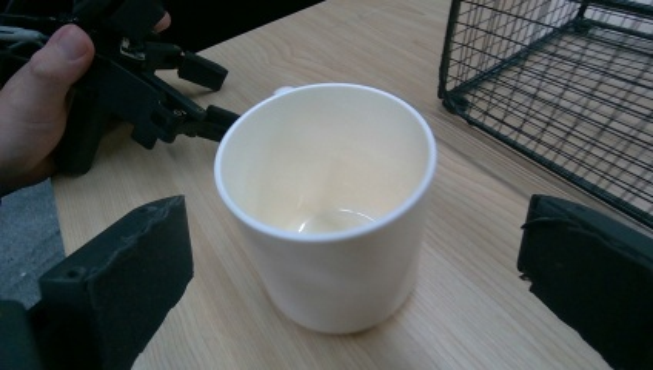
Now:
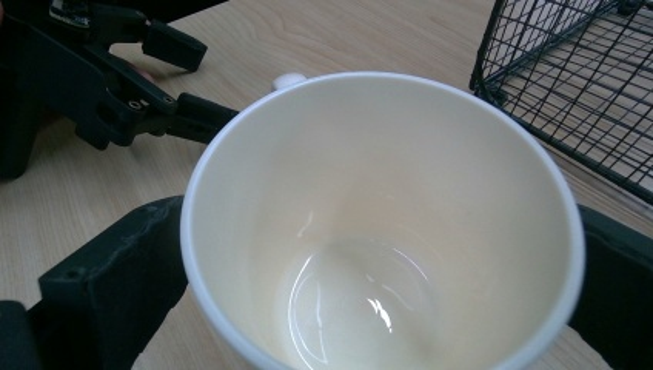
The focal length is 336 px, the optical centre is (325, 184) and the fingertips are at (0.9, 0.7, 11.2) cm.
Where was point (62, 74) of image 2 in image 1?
[128, 91]
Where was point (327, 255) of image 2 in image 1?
[317, 221]
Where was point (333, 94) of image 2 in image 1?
[309, 98]
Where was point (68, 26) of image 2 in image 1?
[132, 60]
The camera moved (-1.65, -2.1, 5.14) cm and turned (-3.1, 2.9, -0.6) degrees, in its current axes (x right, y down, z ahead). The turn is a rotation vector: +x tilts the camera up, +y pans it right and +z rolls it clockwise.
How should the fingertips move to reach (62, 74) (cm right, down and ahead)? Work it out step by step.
In image 1: (128, 91)
Lens distortion: small
Corrected for the turn = (128, 91) rotated by (3.1, -2.9, 0.6) degrees = (102, 65)
Parallax in x = 102 − 62 = 40 px
Pixels from centre = 102 − 325 = -223 px
Depth = (focal length × move right − pixels from centre × move ahead) ÷ parallax = (336 × (-1.65) − (-223) × 5.14) ÷ 40 = (-554.4 − (-1146.22)) ÷ 40 = 591.82 ÷ 40 = 14.8 cm
Right of the camera = (x − centre x) × depth ÷ focal length = (62 − 325) × 14.8 ÷ 336 = -11.6 cm
Down from the camera = (y − centre y) × depth ÷ focal length = (74 − 184) × 14.8 ÷ 336 = -4.8 cm
Offset = (right, down, depth) − fingertips = (-11.6, -4.8, 14.8) − (0.9, 0.7, 11.2) = (-12.5, -5.5, 3.6) cm
Is that point where the fingertips would close? no
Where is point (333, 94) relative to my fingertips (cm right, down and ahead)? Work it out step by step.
In image 1: (309, 98)
Lens distortion: small
Corrected for the turn = (309, 98) rotated by (3.1, -2.9, 0.6) degrees = (293, 78)
Parallax in x = 293 − 333 = -40 px
Pixels from centre = 293 − 325 = -32 px
Depth = (focal length × move right − pixels from centre × move ahead) ÷ parallax = (336 × (-1.65) − (-32) × 5.14) ÷ (-40) = (-554.4 − (-164.48)) ÷ (-40) = -389.92 ÷ (-40) = 9.7 cm
Right of the camera = (x − centre x) × depth ÷ focal length = (333 − 325) × 9.7 ÷ 336 = 0.2 cm
Down from the camera = (y − centre y) × depth ÷ focal length = (94 − 184) × 9.7 ÷ 336 = -2.6 cm
Offset = (right, down, depth) − fingertips = (0.2, -2.6, 9.7) − (0.9, 0.7, 11.2) = (-0.7, -3.3, -1.5) cm
Is that point where the fingertips would close? no
